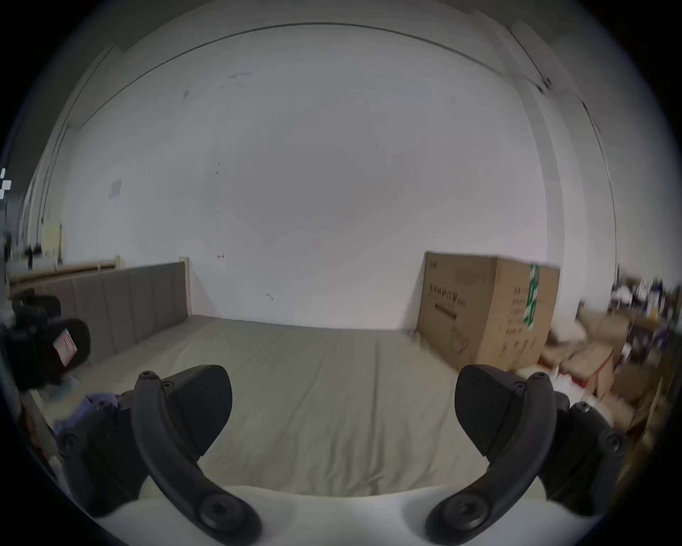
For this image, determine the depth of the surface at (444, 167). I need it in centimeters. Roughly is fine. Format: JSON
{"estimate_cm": 109}

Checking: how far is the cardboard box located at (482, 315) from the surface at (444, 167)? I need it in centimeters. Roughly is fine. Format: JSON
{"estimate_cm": 97}

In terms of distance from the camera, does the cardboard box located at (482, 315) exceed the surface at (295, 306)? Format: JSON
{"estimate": false}

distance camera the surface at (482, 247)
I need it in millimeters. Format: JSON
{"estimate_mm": 1169}

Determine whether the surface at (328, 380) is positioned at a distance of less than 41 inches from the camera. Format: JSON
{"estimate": true}

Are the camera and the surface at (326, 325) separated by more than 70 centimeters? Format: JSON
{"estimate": true}

